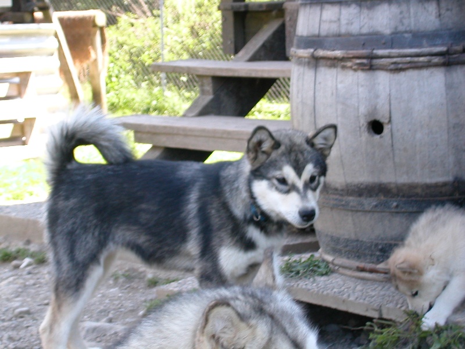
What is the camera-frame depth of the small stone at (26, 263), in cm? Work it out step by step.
Opposite edges: (19, 267), (34, 262)
Physical size across the view ~ 13.6 cm
Size in pixels = sqrt((34 - 19)**2 + (267 - 262)**2) = 16 px
Focal length ~ 730 px
Depth = focal length * physical size / size in pixels = 730 * 13.6 / 16 = 620.5 cm
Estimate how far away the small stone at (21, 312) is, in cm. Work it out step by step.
Opposite edges: (13, 313), (30, 311)
Physical size across the view ~ 12.4 cm
Size in pixels = sqrt((30 - 13)**2 + (313 - 311)**2) = 17 px
Depth = focal length * physical size / size in pixels = 730 * 12.4 / 17 = 532.5 cm
